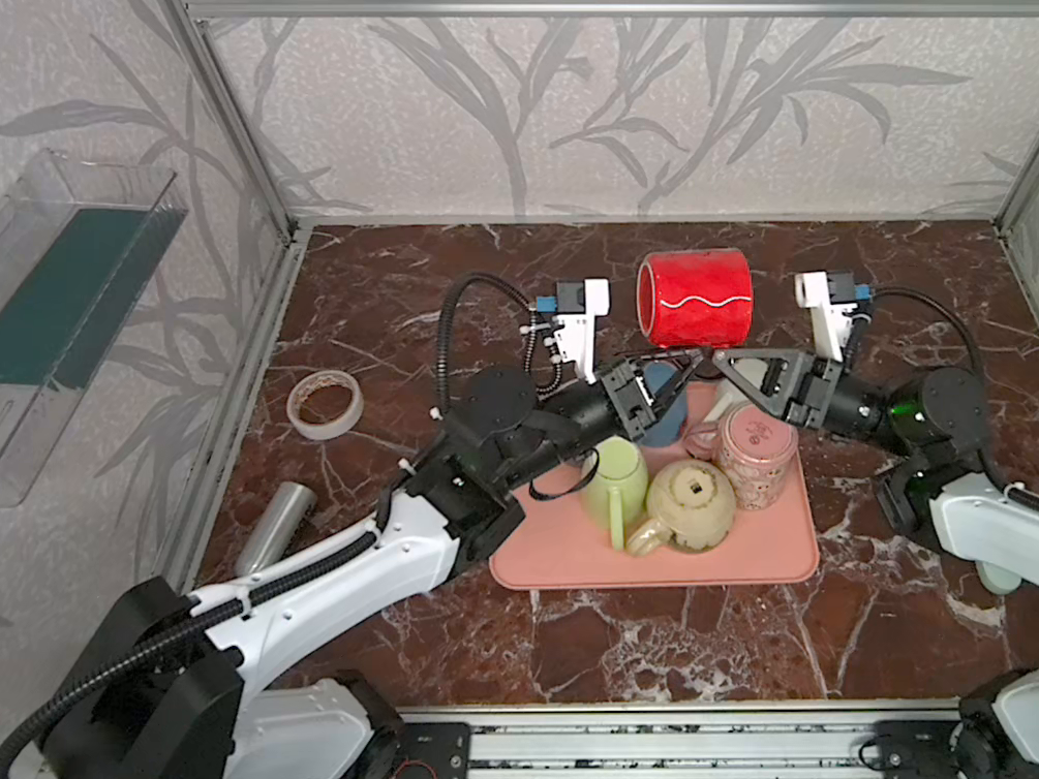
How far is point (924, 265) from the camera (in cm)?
119.5
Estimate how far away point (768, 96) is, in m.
1.114
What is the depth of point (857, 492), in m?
0.944
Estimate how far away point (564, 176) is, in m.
1.224
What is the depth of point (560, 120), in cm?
114.0
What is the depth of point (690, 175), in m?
1.229
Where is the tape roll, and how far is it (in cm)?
(340, 426), 98.7 cm
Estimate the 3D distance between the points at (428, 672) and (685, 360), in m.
0.455
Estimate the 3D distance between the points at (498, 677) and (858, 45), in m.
0.914
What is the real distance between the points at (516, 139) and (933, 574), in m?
0.815
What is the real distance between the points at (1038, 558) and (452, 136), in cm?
93.3
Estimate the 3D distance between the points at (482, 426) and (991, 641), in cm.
64.8
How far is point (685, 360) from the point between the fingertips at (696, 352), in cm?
1.5
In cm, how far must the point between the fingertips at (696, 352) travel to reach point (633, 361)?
6.9
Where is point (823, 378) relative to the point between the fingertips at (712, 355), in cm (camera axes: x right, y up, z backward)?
8.9, -1.5, 4.8
